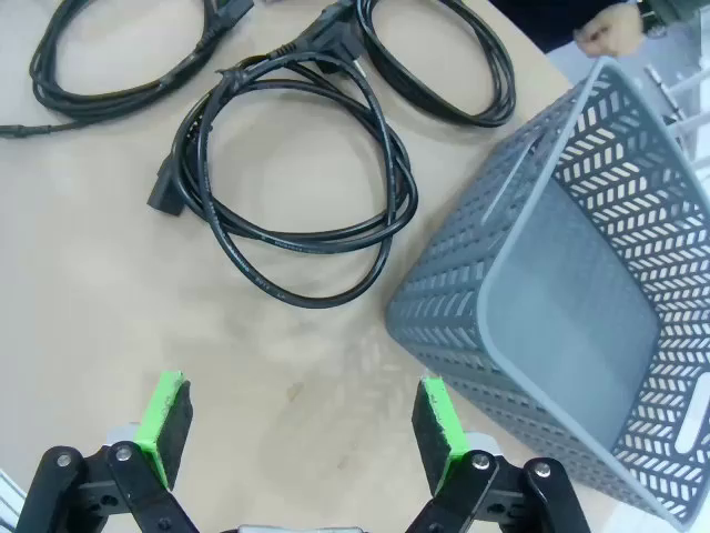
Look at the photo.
Seen from the camera, the blocky black plug @ 163,199 lies at a depth of 8.5 inches.
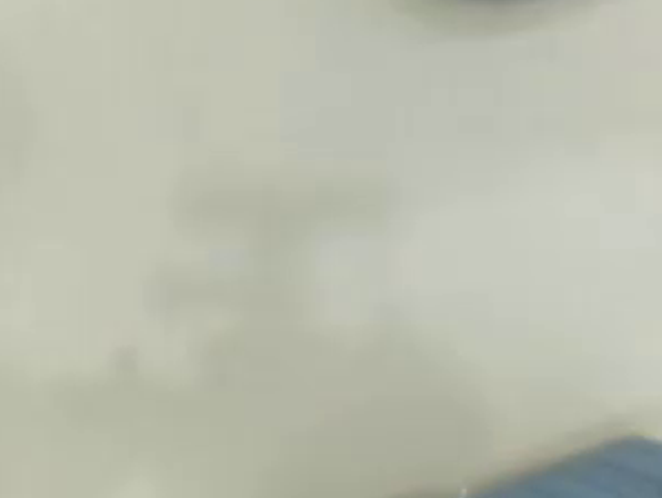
Seen from the camera, point 467,23 lies at a depth of 13.4 inches.
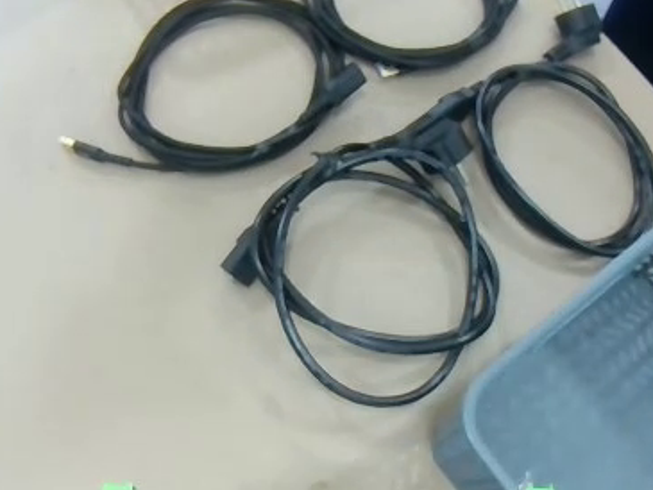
Seen from the camera, point 487,428 lies at a depth of 14.9 inches.
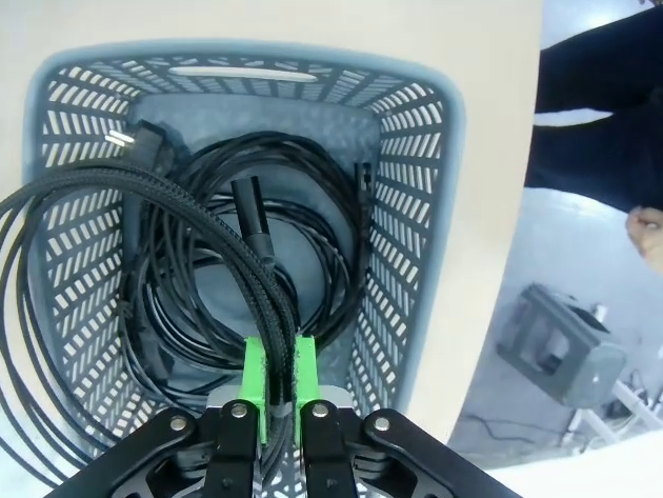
Seen from the camera, point 378,154 lies at a depth of 11.5 inches.
